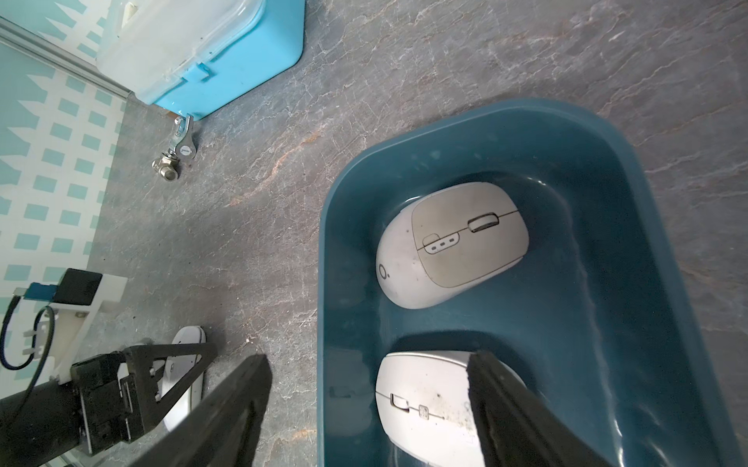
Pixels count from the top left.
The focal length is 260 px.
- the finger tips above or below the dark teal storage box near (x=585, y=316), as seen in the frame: Below
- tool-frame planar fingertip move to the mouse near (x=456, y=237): Right 52mm, up 10mm
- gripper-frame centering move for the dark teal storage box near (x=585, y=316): Right 123mm, down 23mm
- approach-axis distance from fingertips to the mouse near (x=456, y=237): 78mm
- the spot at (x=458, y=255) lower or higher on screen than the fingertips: Higher
